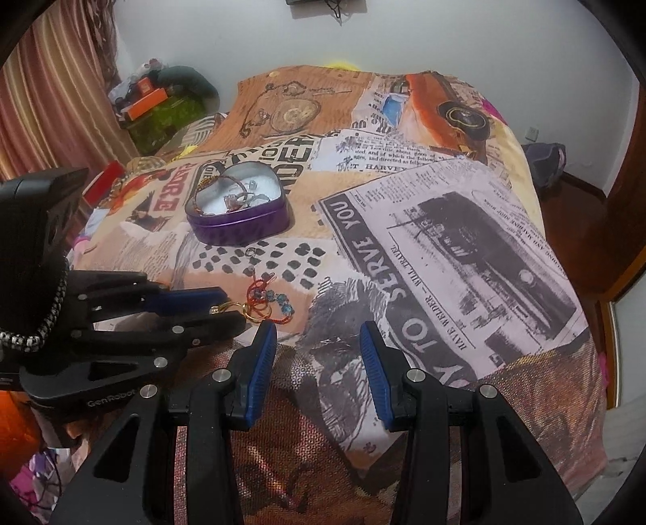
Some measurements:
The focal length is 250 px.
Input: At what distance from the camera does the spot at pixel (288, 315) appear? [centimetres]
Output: It's about 16.3 centimetres away.
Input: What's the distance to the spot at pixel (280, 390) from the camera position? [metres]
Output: 0.111 metres or so.
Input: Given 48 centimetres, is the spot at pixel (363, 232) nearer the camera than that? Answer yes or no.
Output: Yes.
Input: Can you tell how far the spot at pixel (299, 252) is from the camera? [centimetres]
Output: Depth: 19.9 centimetres.
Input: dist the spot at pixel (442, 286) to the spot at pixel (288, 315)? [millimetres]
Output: ~107 millimetres
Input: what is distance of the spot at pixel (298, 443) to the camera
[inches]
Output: I'd estimate 3.8 inches.
